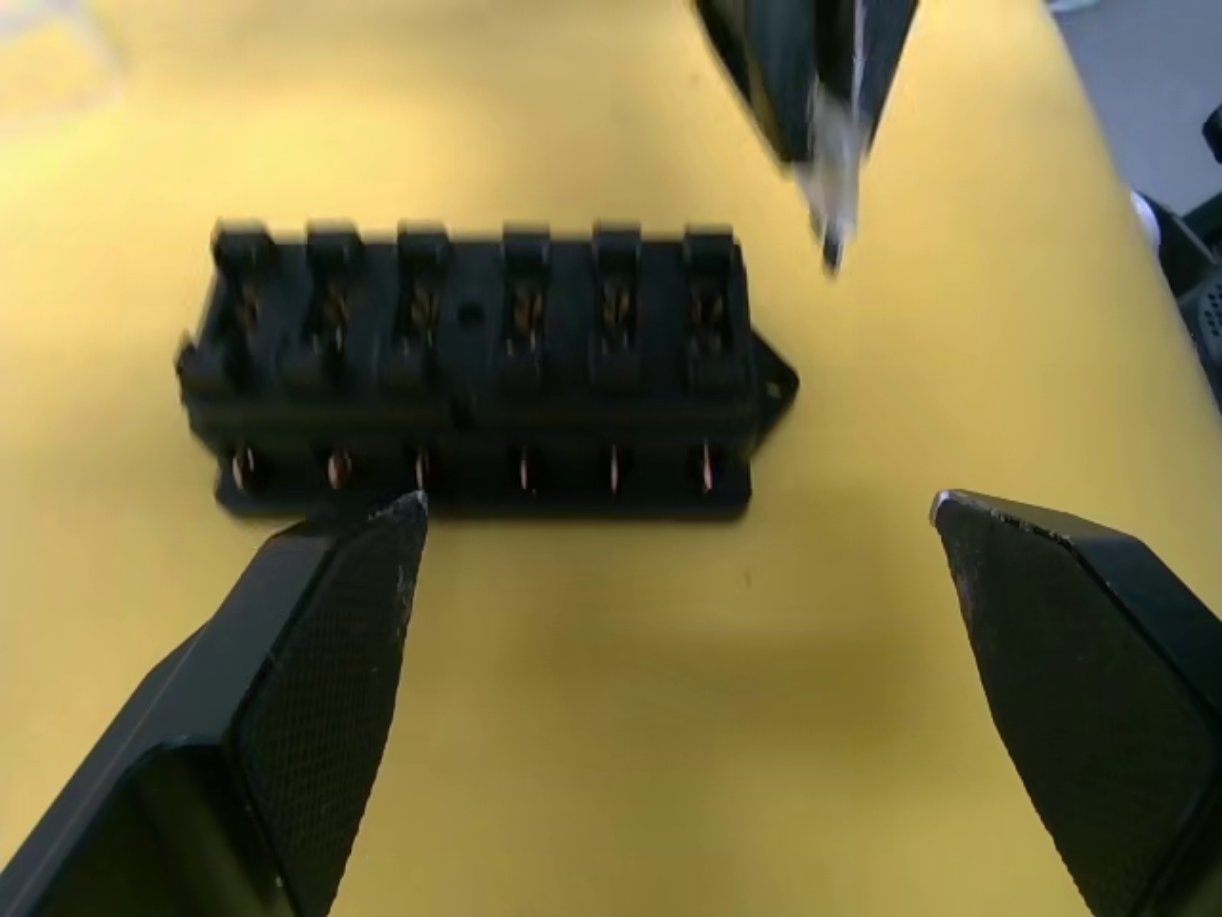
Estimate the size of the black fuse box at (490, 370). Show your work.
Actual span ≈ 10.3 cm
Endpoints: (178, 369), (793, 372)
Span in the image = √((793 - 178)² + (372 - 369)²) = 615 px
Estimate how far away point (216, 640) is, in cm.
6.2
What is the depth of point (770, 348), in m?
0.139
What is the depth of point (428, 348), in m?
0.116
